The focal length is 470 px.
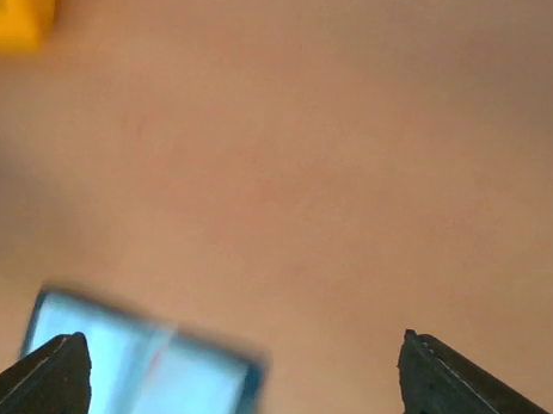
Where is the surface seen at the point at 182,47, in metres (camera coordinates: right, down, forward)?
(-0.062, -0.104, 0.299)

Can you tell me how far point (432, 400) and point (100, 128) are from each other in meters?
0.276

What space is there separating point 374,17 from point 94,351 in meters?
0.266

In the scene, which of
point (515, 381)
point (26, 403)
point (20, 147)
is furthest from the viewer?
point (20, 147)

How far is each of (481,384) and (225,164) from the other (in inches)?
9.13

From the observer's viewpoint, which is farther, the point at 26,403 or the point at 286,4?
the point at 286,4

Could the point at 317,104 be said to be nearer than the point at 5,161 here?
Yes

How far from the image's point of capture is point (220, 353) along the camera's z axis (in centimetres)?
27.9

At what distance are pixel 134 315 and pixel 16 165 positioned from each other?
0.134m

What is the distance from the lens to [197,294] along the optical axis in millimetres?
284

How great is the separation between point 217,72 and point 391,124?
0.366ft

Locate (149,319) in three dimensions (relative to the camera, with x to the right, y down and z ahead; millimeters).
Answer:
(-78, 69, 287)

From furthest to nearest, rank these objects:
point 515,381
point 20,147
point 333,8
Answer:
point 20,147 → point 333,8 → point 515,381

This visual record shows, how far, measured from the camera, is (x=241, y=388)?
27.1 centimetres

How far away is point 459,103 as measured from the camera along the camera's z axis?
27.3 centimetres

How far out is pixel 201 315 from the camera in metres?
0.283

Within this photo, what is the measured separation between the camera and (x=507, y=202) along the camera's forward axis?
0.869 ft

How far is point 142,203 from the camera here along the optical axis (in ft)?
0.964

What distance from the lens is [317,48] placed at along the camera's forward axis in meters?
0.287

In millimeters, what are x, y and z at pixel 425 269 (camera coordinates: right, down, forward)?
(82, 34, 268)

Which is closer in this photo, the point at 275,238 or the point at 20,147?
the point at 275,238

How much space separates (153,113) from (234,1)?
89mm

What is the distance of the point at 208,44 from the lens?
0.974ft
